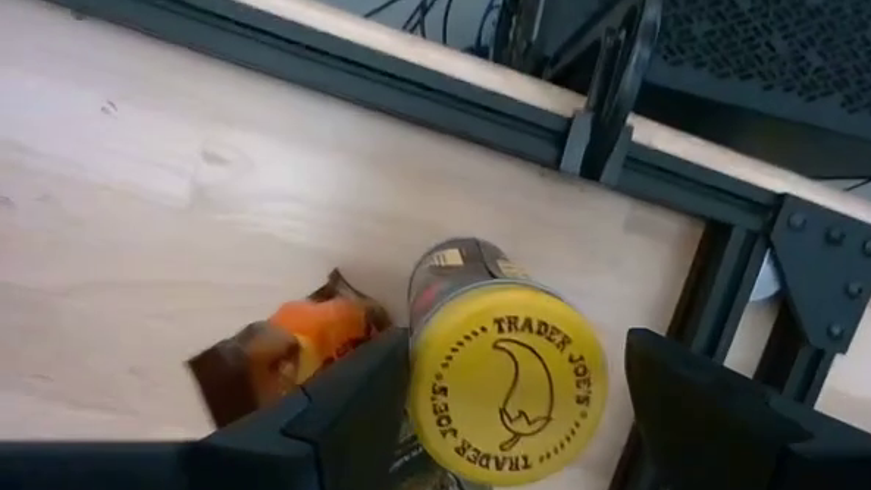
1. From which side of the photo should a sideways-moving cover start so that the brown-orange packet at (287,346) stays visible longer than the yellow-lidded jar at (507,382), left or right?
right
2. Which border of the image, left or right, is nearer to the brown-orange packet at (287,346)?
left
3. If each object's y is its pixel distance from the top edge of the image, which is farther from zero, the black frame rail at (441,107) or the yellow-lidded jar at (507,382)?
the yellow-lidded jar
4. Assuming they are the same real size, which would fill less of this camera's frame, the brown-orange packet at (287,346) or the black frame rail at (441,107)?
the black frame rail
